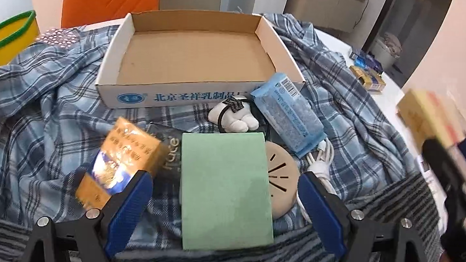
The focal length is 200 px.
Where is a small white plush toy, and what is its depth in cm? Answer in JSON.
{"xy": [235, 116], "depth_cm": 19.8}
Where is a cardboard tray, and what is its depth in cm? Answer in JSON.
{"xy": [189, 95], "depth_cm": 20.9}
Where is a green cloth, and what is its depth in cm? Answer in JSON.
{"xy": [226, 189], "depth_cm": 14.2}
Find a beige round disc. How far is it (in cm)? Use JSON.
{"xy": [284, 177], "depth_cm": 16.9}
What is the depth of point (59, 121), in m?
0.168
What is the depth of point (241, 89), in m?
0.212
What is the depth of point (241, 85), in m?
0.208
